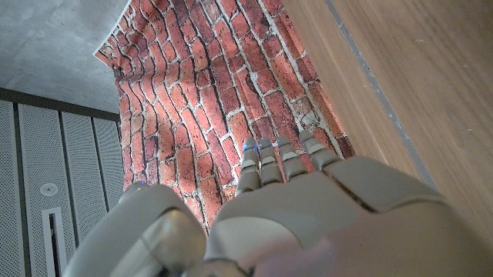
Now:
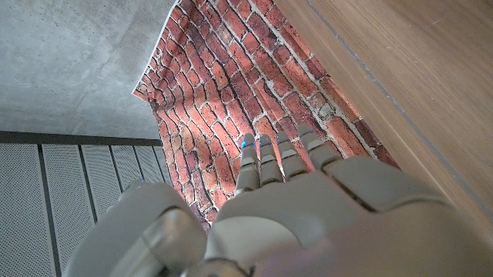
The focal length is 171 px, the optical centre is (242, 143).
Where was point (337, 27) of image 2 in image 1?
[343, 11]
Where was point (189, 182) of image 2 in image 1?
[142, 172]
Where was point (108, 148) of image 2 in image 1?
[58, 115]
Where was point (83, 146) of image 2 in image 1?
[21, 106]
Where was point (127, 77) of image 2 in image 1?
[89, 33]
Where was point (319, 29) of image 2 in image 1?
[319, 17]
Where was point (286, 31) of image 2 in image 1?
[280, 21]
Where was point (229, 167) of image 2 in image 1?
[193, 163]
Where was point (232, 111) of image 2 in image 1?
[205, 98]
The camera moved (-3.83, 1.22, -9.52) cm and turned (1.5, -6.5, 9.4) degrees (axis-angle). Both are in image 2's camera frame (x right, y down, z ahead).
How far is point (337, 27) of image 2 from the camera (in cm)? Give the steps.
Same point in image 1: (343, 11)
Lens distortion: small, but non-square pixels can throw off triangulation
Estimated depth ≈ 33.9 cm
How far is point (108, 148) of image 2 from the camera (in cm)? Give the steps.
Same point in image 1: (58, 115)
Lens distortion: small
Without the rotation = (58, 115) rotated by (-1.5, 6.5, -9.4) degrees = (94, 148)
Disparity in x = 94 - 108 = -14 px
Pixels from centre = 94 - 242 = -148 px
Depth = (focal length * move right - pixels from centre * move ahead) / disparity = (171 * (-3.83) - (-148) * (-9.52)) / (-14) = (-654.93 - 1408.96) / (-14) = -2063.89 / (-14) = 147.4 cm
